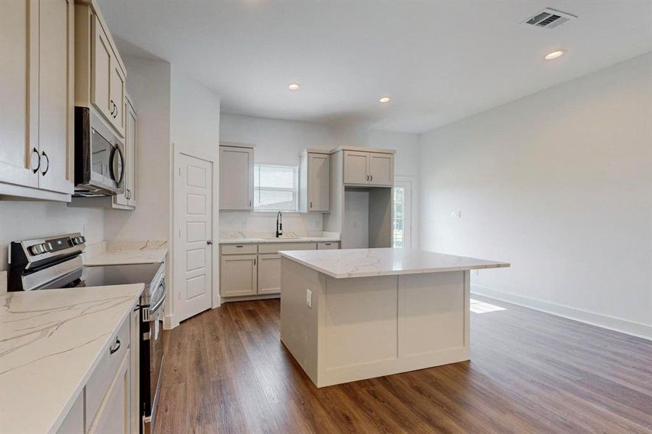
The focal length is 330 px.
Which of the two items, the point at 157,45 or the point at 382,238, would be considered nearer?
the point at 157,45

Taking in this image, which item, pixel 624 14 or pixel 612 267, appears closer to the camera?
pixel 624 14

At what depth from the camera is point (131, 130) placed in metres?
3.24

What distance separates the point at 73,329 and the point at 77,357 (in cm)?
25

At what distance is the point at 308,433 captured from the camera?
1.90 metres

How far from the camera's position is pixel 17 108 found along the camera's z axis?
102cm

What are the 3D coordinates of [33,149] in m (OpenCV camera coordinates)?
(-0.98, -0.23, 1.11)

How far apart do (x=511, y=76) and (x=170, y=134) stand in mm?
4047

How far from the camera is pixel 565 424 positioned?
2.00 meters

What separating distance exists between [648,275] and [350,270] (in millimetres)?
3470

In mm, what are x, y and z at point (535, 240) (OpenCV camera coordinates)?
(2888, 325, 4559)

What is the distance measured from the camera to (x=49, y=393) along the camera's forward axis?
676 mm

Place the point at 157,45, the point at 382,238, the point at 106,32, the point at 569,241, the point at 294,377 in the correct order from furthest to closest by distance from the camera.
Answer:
the point at 382,238 → the point at 569,241 → the point at 157,45 → the point at 294,377 → the point at 106,32

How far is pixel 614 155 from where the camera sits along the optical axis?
3725 mm

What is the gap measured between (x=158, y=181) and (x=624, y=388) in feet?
14.8

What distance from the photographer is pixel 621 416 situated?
2086mm

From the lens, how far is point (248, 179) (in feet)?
16.5

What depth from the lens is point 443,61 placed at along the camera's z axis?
3590mm

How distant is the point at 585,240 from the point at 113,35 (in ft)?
18.2

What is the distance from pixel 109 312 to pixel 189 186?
9.76ft

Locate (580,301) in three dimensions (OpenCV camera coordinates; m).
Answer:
(3.10, 1.03, 4.02)

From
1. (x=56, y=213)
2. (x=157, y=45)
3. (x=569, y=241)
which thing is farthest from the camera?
(x=569, y=241)
